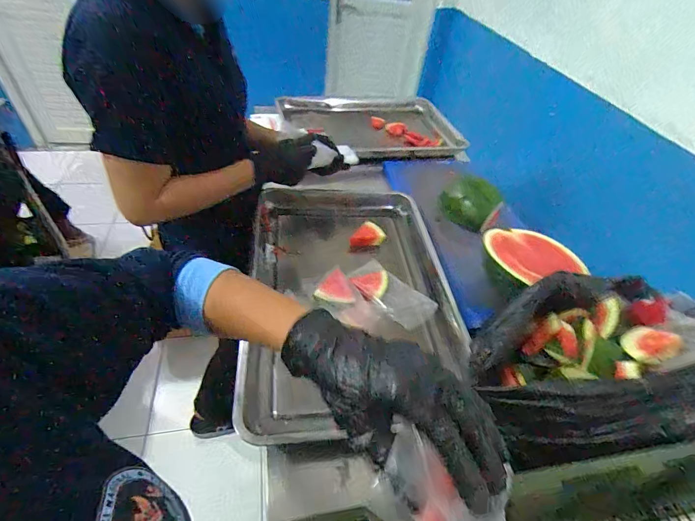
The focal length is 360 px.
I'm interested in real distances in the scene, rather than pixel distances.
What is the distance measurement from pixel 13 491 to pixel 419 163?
3.766ft

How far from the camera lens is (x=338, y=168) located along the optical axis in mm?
906

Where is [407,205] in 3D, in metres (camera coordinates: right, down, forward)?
(0.157, -0.145, 0.935)

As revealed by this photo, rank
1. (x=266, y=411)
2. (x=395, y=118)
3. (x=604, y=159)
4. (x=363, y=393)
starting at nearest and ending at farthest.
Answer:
(x=363, y=393), (x=266, y=411), (x=604, y=159), (x=395, y=118)

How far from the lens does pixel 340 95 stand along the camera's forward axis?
1332 millimetres

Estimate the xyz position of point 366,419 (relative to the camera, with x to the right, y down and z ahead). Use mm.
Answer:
(14, 111, 250)

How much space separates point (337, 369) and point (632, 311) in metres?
0.560

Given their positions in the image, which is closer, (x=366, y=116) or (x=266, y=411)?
(x=266, y=411)

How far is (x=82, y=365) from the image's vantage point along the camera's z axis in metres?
0.303

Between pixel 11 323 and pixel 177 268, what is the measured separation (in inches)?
5.12

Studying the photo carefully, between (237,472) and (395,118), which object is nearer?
(237,472)

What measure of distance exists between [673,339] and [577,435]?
22.0 centimetres

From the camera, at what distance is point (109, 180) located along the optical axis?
1.960 ft

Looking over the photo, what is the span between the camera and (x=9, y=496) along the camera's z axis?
0.252m

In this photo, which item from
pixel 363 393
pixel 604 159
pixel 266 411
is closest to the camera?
pixel 363 393

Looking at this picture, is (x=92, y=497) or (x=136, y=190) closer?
(x=92, y=497)

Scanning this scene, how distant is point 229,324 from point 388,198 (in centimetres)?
65.3

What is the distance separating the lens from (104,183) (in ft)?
1.970

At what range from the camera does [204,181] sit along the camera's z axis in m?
0.635

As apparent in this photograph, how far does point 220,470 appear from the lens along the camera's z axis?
1.186 metres

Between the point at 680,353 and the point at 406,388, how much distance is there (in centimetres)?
50.0

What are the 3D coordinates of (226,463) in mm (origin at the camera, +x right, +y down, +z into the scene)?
(-408, 682, 1200)

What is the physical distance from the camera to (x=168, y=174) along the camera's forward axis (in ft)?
1.977
